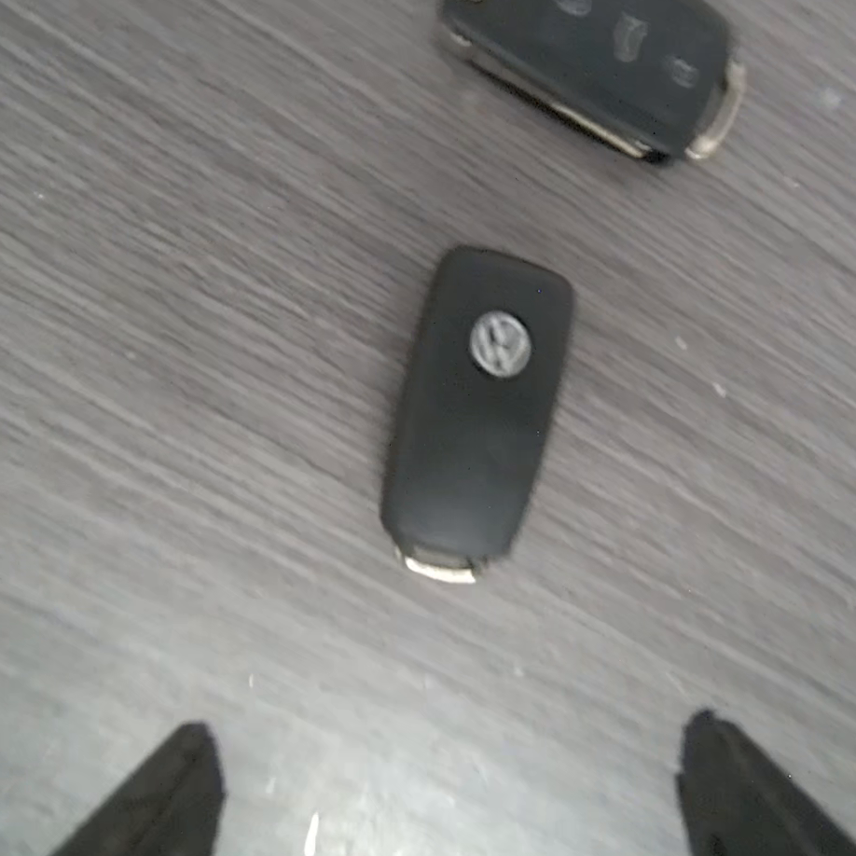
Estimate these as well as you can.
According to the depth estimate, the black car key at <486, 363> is 13 centimetres from the camera.
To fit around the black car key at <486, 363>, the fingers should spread 3 centimetres.
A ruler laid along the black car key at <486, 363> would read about 7 centimetres.
